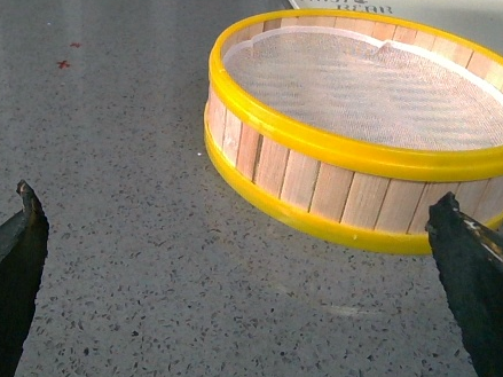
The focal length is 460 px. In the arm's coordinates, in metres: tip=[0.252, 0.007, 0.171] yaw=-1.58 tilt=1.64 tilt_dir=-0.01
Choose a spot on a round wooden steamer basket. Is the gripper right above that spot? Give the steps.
Round wooden steamer basket: pixel (362, 195)
Going straight down, the gripper lands: below the image
Gap right in the image ≈ 0.083 m
Gap up in the image ≈ 0.117 m
Image right, in the arm's axes = (cos(yaw), sin(yaw)) = (cos(-1.58), sin(-1.58)) = (-0.009, -1.000)
Image up, in the arm's axes = (-sin(yaw), cos(yaw)) = (1.000, -0.009)
Move = gap right × image right + gap up × image up = 0.083 × (-0.009, -1.000) + 0.117 × (1.000, -0.009) = (0.116, -0.084) m
New position = tip + move = (0.252, 0.007) + (0.116, -0.084) = (0.368, -0.077) m
Distance to move = √(0.116² + (-0.084)²) = 0.143 m
Lined up (within 0.02 m)? 0.143 ≥ 0.02, so no
